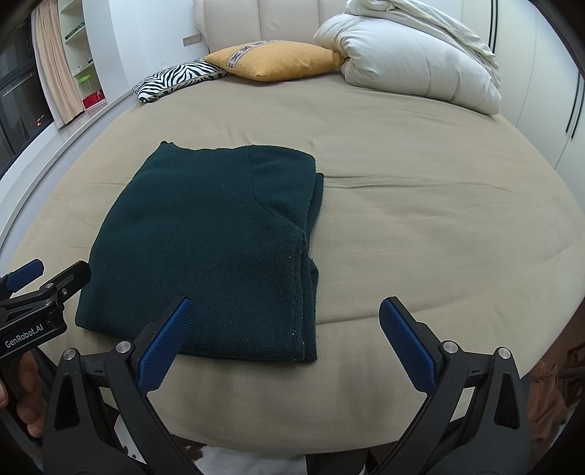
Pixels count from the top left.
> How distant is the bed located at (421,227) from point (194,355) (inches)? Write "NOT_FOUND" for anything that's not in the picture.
9.9
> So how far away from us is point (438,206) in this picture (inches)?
9.3
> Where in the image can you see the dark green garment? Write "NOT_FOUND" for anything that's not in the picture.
(205,241)
